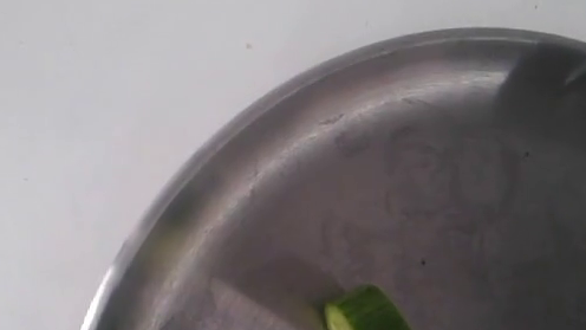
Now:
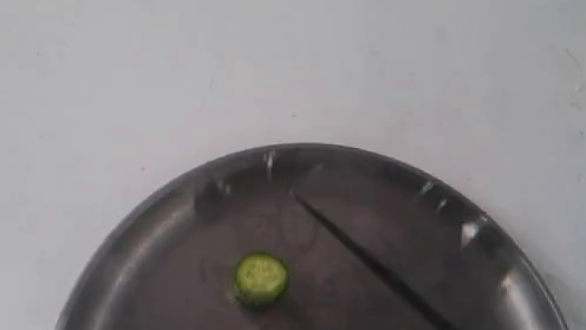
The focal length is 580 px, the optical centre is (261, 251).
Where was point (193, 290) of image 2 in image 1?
[308, 264]
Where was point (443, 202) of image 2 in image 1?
out of view
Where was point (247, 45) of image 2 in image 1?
out of view
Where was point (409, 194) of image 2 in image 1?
out of view
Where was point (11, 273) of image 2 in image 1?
[24, 205]
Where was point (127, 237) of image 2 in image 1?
[214, 165]
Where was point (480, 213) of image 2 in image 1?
out of view
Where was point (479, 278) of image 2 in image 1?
out of view
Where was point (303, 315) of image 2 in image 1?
[475, 324]
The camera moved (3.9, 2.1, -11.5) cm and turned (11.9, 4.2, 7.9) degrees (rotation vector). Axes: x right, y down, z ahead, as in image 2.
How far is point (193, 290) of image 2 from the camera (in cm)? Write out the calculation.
Match in image 1: (308, 264)
Lens distortion: small
With the camera's turn undone = (308, 264) rotated by (-11.9, -4.2, -7.9) degrees = (276, 382)
Parallax in y = 382 − 290 = 92 px
Pixels from centre = 382 − 251 = 131 px
Depth = (focal length × move down − pixels from centre × move ahead) ÷ parallax = (580 × 2.1 − 131 × (-11.5)) ÷ 92 = (1218 − (-1506.5)) ÷ 92 = 2724.5 ÷ 92 = 29.6 cm
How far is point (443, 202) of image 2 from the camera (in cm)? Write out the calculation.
Match in image 1: out of view, so can't triangulate
Depth by eye ≈ 33.3 cm
